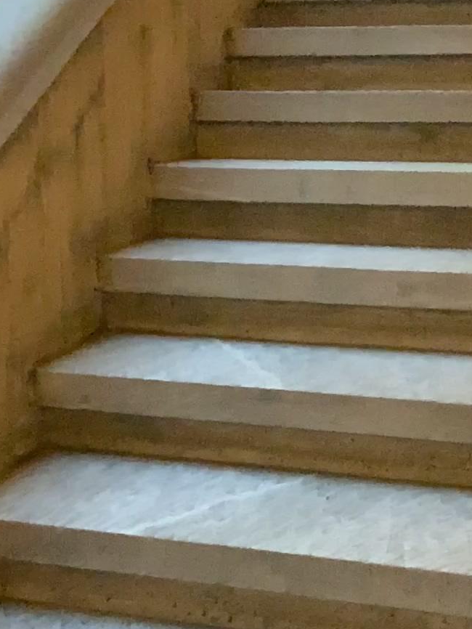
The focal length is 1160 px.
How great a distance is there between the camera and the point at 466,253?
2277 mm

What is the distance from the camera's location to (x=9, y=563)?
5.66 feet

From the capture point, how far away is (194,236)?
2481 millimetres

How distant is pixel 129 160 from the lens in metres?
2.48

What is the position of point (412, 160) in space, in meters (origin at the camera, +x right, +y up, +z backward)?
(0.38, 0.33, -2.61)

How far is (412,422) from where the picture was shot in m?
1.85

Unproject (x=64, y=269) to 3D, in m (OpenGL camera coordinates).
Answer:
(-0.32, 0.08, -2.15)

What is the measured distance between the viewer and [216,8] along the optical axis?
3020 mm

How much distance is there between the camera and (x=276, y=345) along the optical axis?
2141mm

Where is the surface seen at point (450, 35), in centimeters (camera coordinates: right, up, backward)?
(54, 70, -308)

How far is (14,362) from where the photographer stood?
6.42ft

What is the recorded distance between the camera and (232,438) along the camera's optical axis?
6.37 feet
